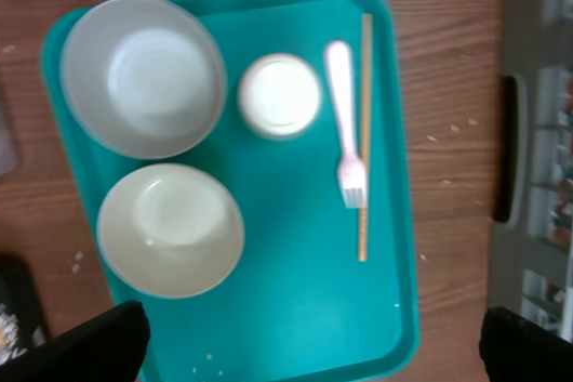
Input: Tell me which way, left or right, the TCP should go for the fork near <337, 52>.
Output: right
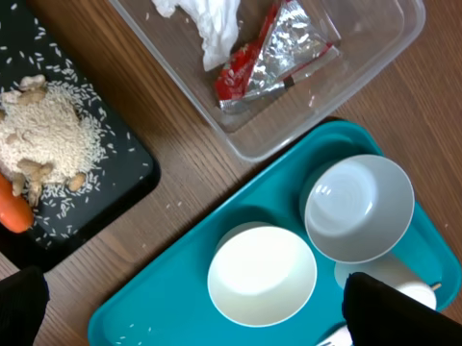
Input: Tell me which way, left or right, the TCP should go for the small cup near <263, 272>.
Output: right
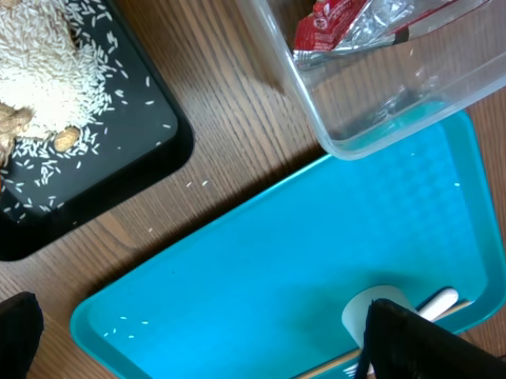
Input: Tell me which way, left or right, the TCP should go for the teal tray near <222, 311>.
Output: right
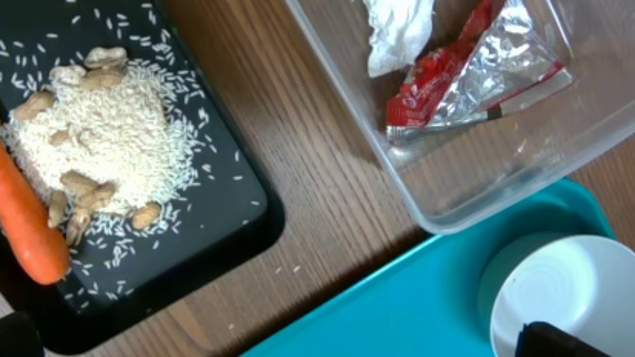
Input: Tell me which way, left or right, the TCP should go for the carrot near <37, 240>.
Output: left
